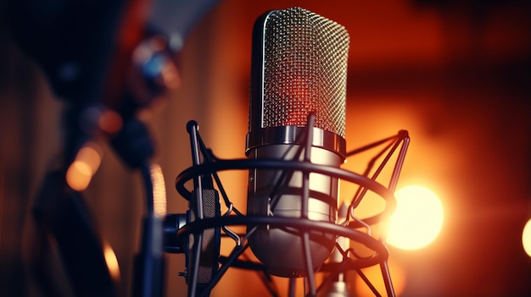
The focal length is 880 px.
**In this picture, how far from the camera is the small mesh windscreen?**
About 53.6 centimetres.

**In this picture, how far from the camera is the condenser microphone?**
About 51.4 centimetres.

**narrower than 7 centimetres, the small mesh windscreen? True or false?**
True.

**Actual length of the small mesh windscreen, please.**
About 7.4 centimetres.

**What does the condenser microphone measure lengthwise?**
About 16.2 centimetres.

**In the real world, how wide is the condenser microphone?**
About 5.7 centimetres.

